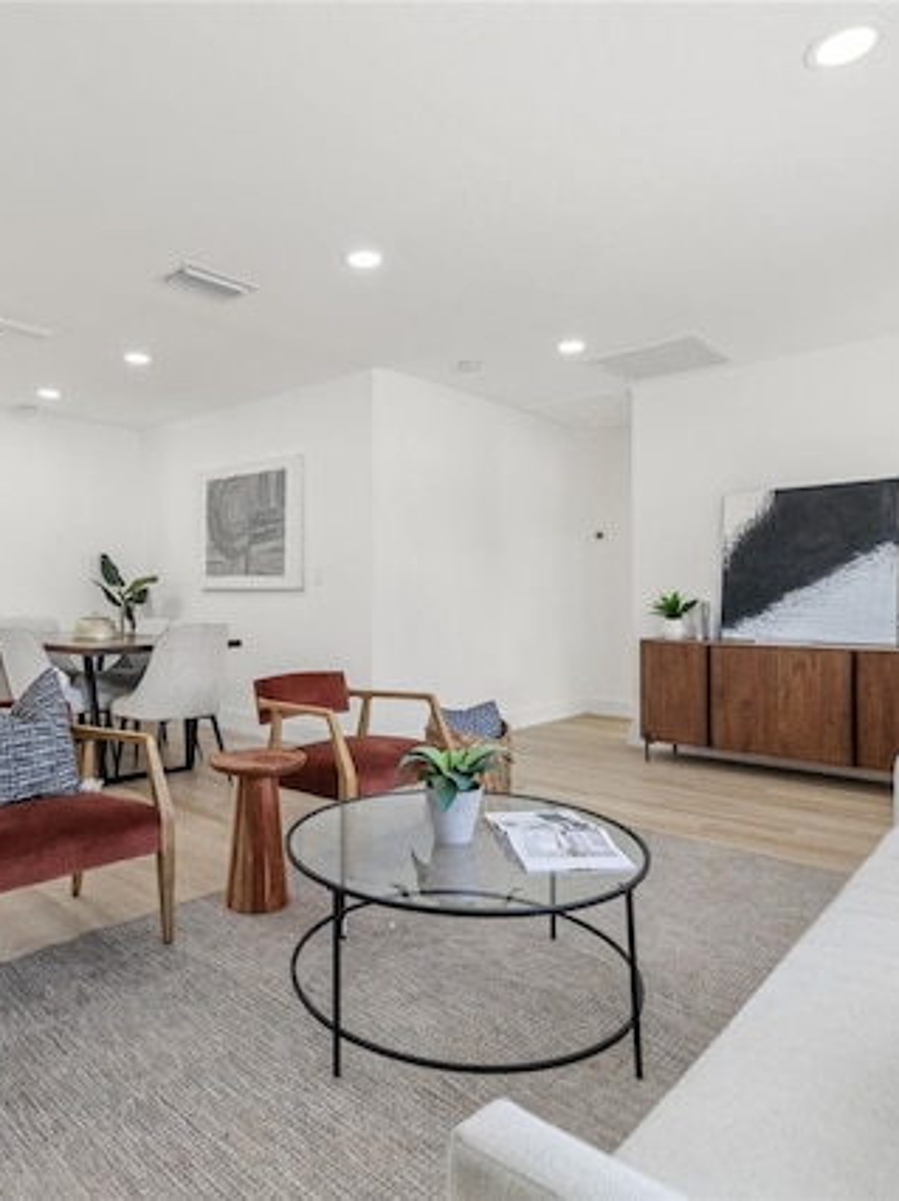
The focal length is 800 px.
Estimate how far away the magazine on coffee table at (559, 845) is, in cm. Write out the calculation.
Endpoints: (485, 814), (635, 866)
Real size ≈ 40.7 cm
Apparent size = √((635 − 485)² + (866 − 814)²) = 159 px
Distance from the camera = focal length × real size / apparent size = 800 × 40.7 / 159 = 204.8 cm
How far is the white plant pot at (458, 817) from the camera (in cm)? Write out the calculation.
Endpoints: (456, 792), (456, 846)
Real size ≈ 14.1 cm
Apparent size = 846 − 792 = 54 px
Distance from the camera = focal length × real size / apparent size = 800 × 14.1 / 54 = 208.9 cm
